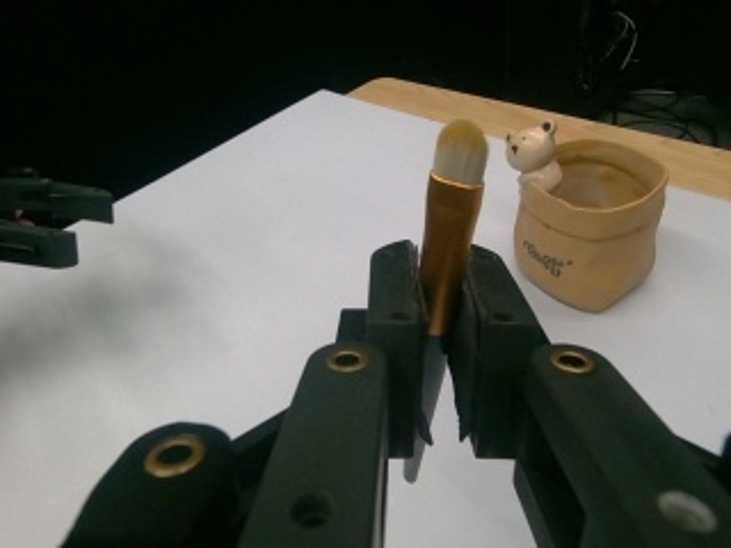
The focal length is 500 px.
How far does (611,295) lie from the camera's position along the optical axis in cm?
28.1

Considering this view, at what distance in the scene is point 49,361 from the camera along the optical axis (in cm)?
38.2

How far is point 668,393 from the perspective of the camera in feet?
0.805

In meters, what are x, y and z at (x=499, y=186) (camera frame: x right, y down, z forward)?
(0.113, -0.074, 0.413)

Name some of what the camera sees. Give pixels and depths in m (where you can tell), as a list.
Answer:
- makeup brush (446, 215)
- pot (592, 224): 0.249 m

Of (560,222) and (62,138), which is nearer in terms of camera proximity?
(560,222)

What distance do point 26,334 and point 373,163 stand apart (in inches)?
13.08

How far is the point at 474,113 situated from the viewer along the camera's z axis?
1.835 ft

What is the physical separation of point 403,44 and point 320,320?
1.378m

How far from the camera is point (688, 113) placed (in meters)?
1.637

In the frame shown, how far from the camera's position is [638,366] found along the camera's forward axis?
0.261m

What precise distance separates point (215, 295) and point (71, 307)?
0.134 meters

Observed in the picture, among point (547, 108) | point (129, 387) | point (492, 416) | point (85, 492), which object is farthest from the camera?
point (547, 108)

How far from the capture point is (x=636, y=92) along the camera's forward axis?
1794 millimetres

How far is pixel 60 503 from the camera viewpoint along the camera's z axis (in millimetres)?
288

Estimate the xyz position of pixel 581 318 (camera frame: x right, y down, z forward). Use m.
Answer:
(0.131, 0.027, 0.293)

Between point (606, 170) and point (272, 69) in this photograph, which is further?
point (272, 69)

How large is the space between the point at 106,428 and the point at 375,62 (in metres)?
1.408
